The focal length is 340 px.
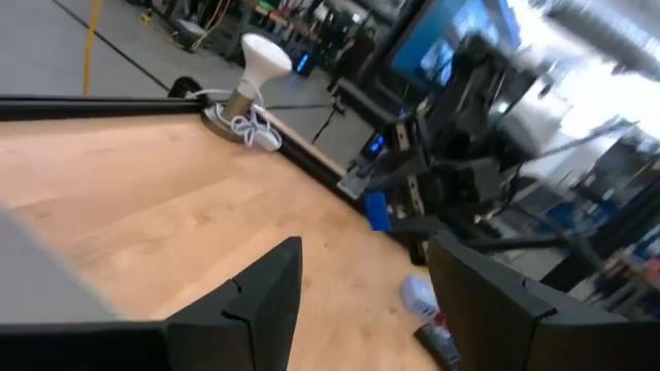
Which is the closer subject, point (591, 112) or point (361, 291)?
point (361, 291)

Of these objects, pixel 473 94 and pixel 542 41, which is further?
pixel 542 41

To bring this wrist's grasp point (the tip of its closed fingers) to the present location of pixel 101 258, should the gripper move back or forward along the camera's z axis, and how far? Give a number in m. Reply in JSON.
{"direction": "forward", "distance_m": 0.168}

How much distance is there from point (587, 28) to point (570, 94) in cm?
69.9

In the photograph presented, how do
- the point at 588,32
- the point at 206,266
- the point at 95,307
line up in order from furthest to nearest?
the point at 588,32
the point at 206,266
the point at 95,307

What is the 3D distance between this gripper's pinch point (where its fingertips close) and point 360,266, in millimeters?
416

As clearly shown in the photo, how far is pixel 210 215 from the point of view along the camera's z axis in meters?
0.40

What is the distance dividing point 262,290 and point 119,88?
8.926 ft

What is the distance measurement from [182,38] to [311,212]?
402.3 cm

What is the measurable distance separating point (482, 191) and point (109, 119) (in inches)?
18.59

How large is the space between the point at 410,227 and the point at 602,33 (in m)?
4.63

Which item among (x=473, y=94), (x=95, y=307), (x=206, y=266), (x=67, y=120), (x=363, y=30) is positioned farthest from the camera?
(x=363, y=30)

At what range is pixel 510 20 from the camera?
3.951 ft

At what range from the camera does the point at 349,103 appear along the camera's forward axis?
115.6cm

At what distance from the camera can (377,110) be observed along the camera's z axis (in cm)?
109.1

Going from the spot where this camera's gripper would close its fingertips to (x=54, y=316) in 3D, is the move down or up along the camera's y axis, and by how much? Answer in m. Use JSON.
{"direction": "down", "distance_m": 0.051}

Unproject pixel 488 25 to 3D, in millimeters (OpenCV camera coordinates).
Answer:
(537, -565, 1143)

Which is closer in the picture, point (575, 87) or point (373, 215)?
point (373, 215)

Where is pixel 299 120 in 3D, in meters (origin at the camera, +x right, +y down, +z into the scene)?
(-0.372, -0.776, 3.763)

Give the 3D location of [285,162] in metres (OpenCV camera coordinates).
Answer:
(-0.095, -0.053, 0.668)

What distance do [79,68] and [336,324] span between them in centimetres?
260.6

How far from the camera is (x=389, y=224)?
0.35 m

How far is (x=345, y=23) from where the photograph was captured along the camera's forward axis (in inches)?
188.24

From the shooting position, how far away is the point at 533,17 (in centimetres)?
375.3

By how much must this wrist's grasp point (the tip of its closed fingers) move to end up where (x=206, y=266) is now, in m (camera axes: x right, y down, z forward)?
(-0.137, 0.059, 0.227)

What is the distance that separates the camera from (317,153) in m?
0.79

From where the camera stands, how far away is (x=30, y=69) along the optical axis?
1.85 metres
